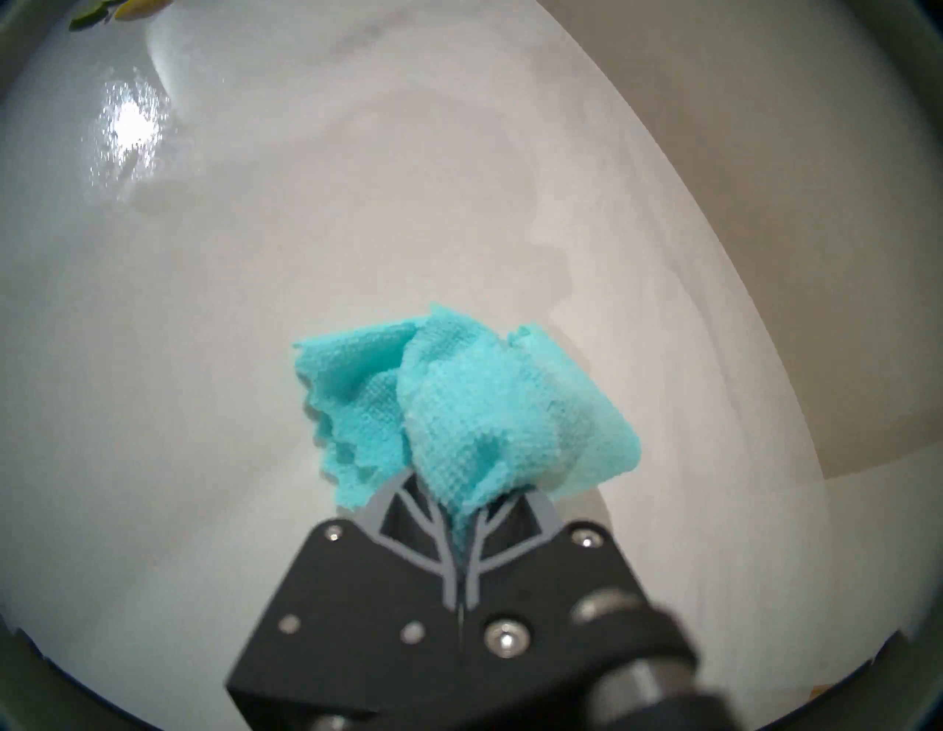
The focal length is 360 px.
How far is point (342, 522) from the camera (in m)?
0.073
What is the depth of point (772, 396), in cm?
47.1
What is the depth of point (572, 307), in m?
0.231
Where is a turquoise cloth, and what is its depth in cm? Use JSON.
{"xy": [489, 415], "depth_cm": 8.7}
